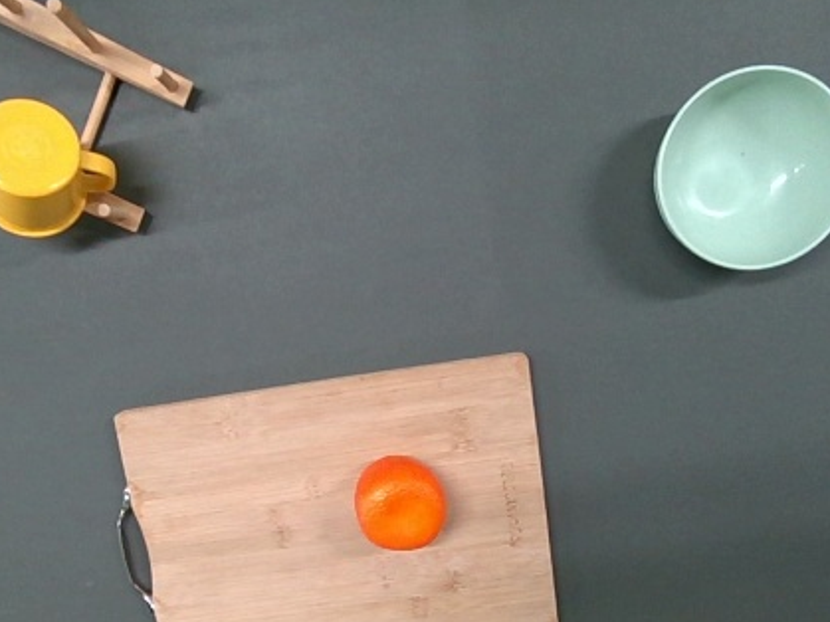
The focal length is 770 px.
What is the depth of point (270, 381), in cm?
61.7
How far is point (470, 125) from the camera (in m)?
0.576
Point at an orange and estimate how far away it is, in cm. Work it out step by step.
Position in the image: (403, 506)
Edge pixels: (401, 456), (401, 549)
Size in pixels = 549 - 456 = 93 px
Real size ≈ 7.0 cm
Depth = focal length × real size / size in pixels = 770 × 7.0 / 93 = 58.0 cm
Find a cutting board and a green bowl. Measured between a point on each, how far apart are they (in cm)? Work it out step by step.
Cutting board: at (270, 583), depth ≈ 63.7 cm
Green bowl: at (759, 157), depth ≈ 55.7 cm
Offset across the image ≈ 49.1 cm
Depth offset = 63.7 - 55.7 = 8.0 cm
Distance = √(offset across the image² + depth offset²) = √(49.1² + 8.0²) = 49.7 cm
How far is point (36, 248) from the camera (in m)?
0.609
